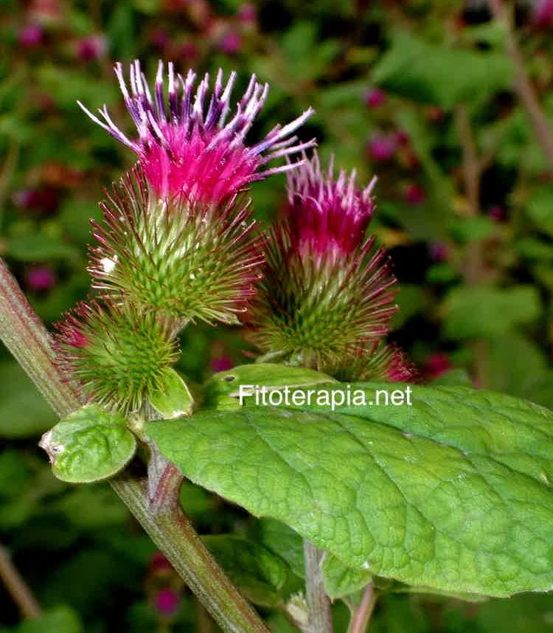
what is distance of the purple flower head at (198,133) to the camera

around 5.8 inches

